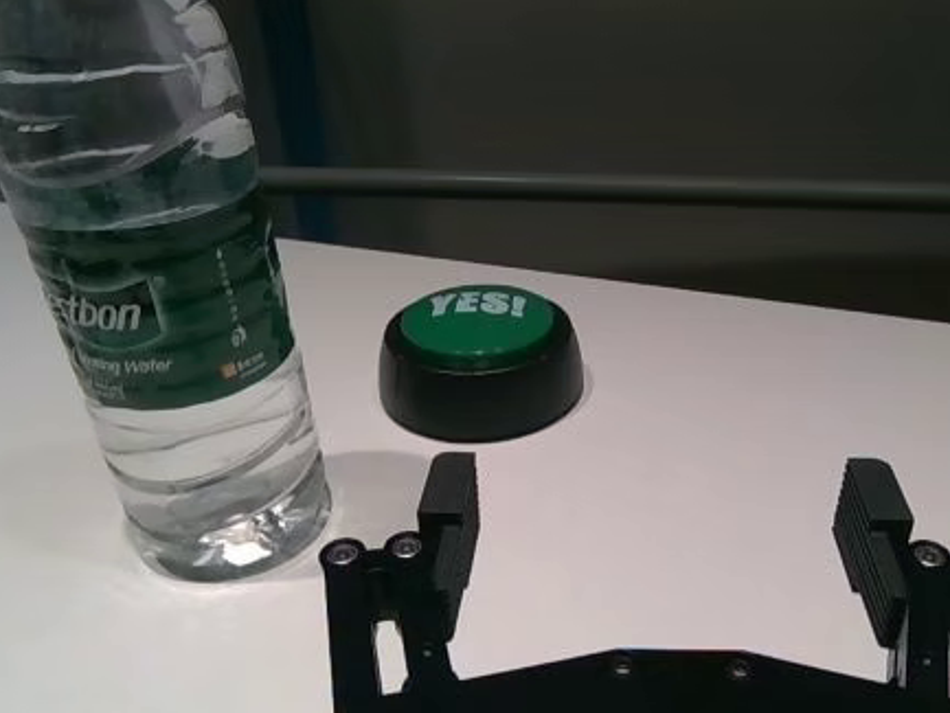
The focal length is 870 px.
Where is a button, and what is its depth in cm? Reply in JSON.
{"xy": [481, 360], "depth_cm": 35.5}
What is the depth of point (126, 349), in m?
0.237
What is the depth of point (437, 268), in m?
0.541
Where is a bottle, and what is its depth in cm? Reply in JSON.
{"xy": [150, 233], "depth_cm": 22.3}
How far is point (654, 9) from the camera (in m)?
0.843
